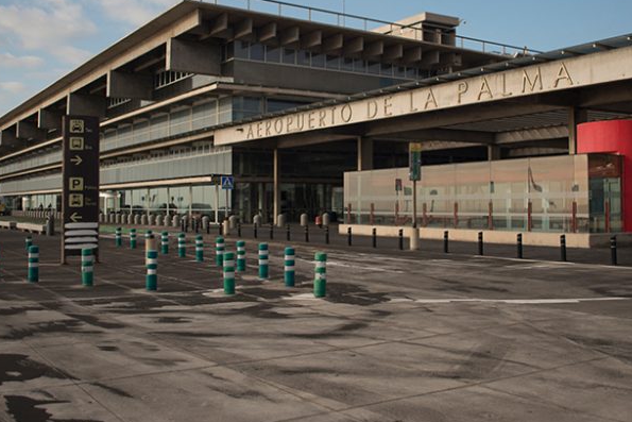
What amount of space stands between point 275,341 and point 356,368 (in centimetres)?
195

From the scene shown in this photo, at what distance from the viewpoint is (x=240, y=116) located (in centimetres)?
5382

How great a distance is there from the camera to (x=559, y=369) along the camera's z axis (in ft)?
26.2

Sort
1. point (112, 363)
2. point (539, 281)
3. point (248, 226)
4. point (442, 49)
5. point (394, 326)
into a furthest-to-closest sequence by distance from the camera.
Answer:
point (442, 49), point (248, 226), point (539, 281), point (394, 326), point (112, 363)

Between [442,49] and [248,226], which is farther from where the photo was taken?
[442,49]

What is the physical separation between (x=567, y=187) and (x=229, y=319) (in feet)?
62.2

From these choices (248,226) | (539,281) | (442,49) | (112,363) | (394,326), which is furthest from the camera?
(442,49)

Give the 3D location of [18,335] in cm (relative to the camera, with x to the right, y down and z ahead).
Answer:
(-446, 185, 1054)

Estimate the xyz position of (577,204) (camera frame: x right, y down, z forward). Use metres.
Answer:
(10.36, -0.25, 26.39)

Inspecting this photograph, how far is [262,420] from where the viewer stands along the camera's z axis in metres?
6.30

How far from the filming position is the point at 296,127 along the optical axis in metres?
43.8

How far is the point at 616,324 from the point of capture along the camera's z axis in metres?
10.7

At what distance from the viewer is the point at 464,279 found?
56.6 feet

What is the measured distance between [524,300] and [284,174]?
4298 cm

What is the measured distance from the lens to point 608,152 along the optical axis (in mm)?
26179

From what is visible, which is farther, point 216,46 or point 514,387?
point 216,46

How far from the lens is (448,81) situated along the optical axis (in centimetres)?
3240

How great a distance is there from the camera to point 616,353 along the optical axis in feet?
28.7

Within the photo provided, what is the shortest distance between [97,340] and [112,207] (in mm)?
73202

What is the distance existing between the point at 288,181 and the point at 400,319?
4475 centimetres

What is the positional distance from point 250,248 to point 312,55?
31733 mm

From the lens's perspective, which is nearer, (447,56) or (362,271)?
(362,271)

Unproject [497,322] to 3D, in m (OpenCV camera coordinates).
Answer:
(2.97, 1.82, 11.06)
